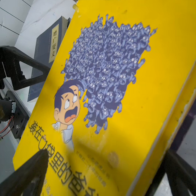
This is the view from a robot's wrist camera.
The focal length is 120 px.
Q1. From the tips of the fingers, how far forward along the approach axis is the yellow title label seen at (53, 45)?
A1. 24.4 cm

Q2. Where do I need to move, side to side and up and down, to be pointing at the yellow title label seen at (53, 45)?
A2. left 13.0 cm / up 3.8 cm

